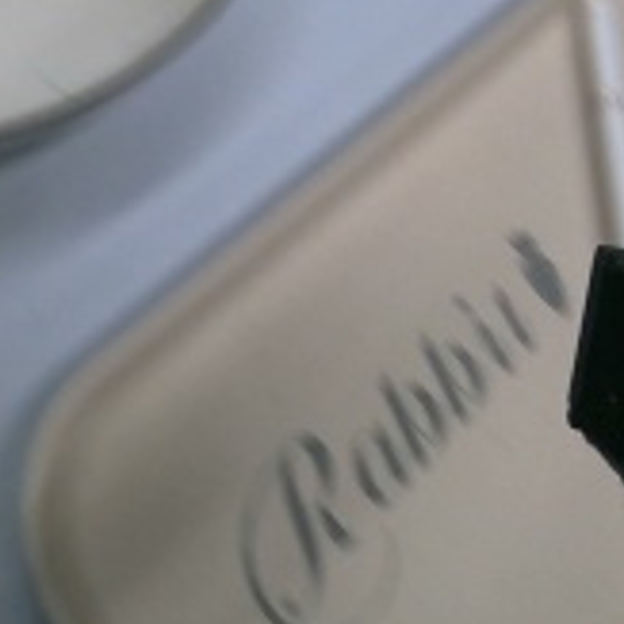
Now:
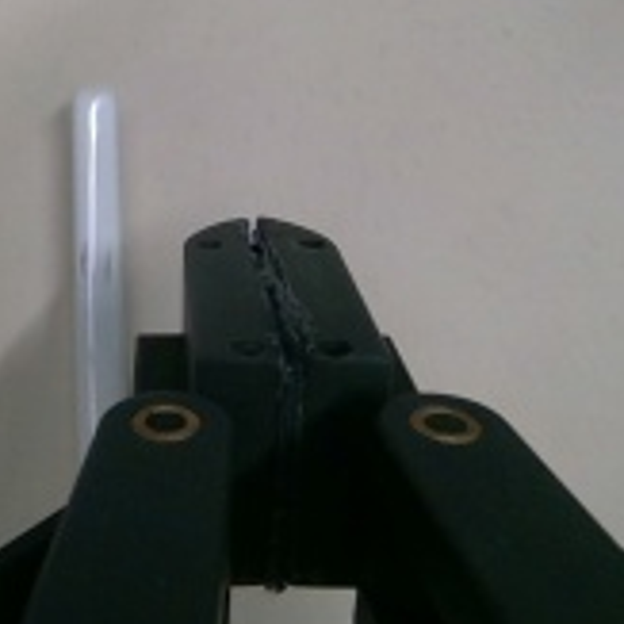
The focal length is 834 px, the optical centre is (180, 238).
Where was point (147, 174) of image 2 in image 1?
out of view
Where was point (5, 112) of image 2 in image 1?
out of view
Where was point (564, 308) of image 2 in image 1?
out of view
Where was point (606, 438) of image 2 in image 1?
out of view
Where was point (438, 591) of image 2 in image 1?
on the gripper
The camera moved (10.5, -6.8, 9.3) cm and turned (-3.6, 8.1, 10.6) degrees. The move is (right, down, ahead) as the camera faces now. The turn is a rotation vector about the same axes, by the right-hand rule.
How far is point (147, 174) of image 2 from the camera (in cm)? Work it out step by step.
In image 1: out of view, so can't triangulate
Estimated depth ≈ 14.1 cm
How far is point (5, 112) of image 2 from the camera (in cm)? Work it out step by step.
In image 1: out of view, so can't triangulate
Estimated depth ≈ 14.2 cm
